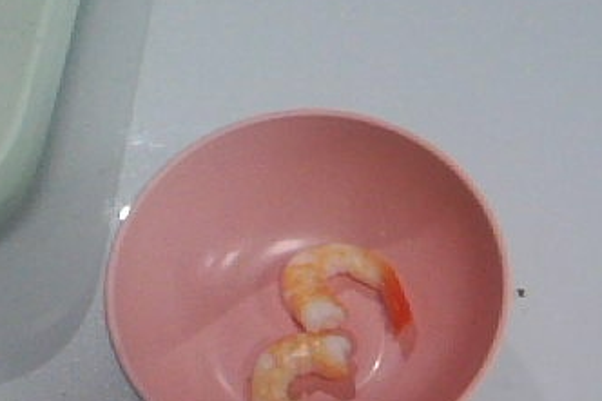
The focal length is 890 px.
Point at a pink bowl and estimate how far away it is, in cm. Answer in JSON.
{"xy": [272, 185], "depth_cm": 34.0}
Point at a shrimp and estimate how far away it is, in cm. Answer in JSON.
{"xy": [301, 354], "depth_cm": 32.9}
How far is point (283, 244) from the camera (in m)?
0.351
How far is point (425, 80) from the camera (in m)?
0.407
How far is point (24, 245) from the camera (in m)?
0.376
